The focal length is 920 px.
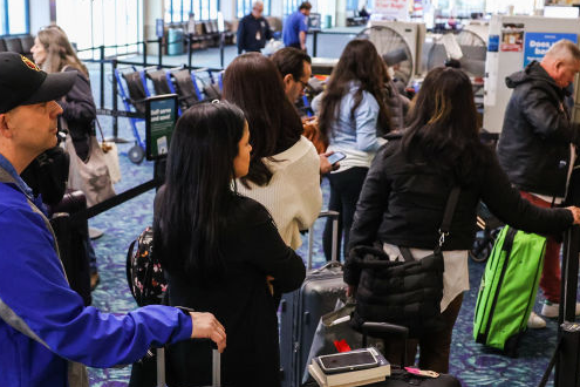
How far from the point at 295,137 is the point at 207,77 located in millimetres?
10481

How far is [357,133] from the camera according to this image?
532 centimetres

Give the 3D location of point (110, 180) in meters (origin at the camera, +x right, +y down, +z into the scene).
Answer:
(-1.23, -0.09, 6.26)

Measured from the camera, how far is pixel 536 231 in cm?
386

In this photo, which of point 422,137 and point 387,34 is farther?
point 387,34

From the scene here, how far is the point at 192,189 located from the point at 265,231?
0.24 meters

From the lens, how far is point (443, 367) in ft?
12.9

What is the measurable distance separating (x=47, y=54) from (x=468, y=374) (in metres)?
3.39

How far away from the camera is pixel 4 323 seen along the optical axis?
2.02 m

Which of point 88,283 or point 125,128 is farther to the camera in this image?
point 125,128

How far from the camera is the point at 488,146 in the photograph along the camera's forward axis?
3.72 meters

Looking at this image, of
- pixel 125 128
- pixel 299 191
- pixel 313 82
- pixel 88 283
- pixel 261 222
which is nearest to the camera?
pixel 261 222

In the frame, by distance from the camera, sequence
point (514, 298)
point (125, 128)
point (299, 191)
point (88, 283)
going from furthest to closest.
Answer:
point (125, 128), point (514, 298), point (88, 283), point (299, 191)

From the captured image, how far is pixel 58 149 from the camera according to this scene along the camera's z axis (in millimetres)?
3839

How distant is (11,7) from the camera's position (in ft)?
68.6

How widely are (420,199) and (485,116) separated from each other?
5820 millimetres

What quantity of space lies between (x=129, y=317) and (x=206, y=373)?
0.64 m

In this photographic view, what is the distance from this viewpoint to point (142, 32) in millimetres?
27178

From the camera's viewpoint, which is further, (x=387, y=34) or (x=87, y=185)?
(x=387, y=34)

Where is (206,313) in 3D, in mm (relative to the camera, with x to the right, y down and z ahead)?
(-201, 290, 2206)

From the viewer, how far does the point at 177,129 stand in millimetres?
2633

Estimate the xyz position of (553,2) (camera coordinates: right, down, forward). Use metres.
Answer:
(7.98, -5.75, 28.97)

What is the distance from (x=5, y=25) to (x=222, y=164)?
19542 mm
